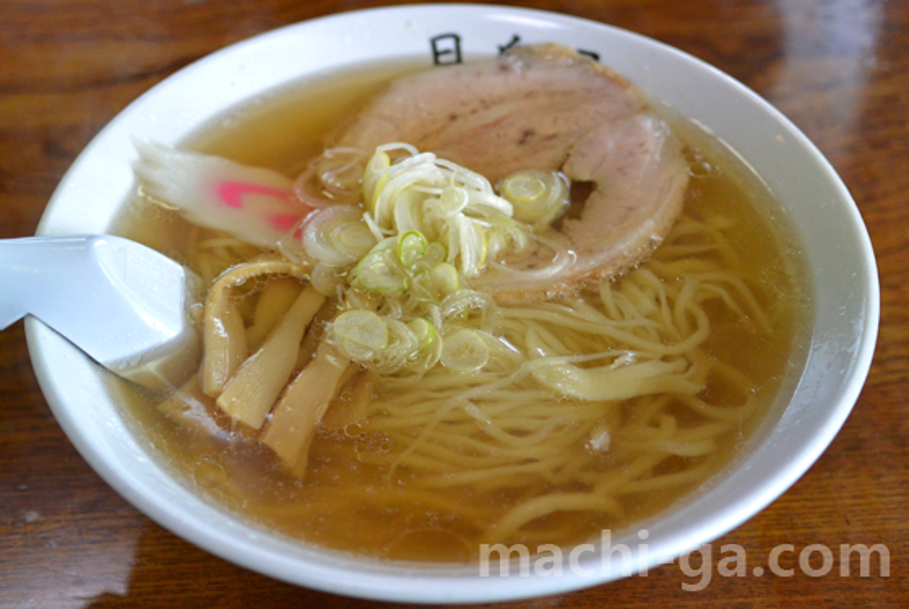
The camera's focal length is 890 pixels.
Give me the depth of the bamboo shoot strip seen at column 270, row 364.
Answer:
186 millimetres
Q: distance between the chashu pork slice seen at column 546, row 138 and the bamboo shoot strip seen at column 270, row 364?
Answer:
100 millimetres
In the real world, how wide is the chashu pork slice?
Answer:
83 millimetres
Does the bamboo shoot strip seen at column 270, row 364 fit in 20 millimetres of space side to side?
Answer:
yep
